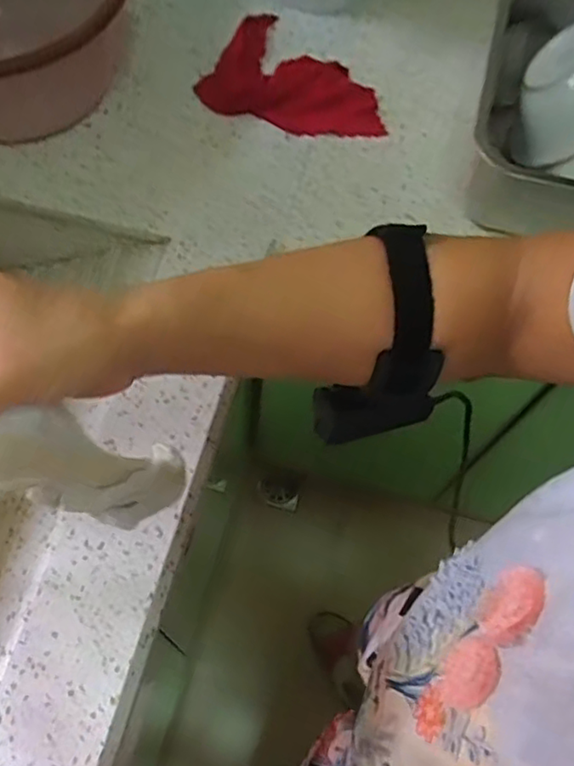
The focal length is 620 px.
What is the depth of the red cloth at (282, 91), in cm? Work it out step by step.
Opposite edges: (237, 27), (386, 136)
Real size: about 22.4 cm
Size in pixels = sqrt((386 - 237)^2 + (136 - 27)^2) = 185 px
Depth = focal length * real size / size in pixels = 620 * 22.4 / 185 = 75.1 cm
